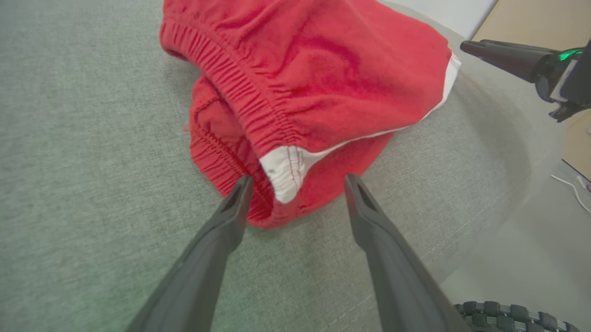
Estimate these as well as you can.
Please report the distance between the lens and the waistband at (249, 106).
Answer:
About 4 in.
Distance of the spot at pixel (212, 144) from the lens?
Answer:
About 4 in.
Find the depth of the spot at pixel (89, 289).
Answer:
About 3 in.
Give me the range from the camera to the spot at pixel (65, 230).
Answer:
About 4 in.
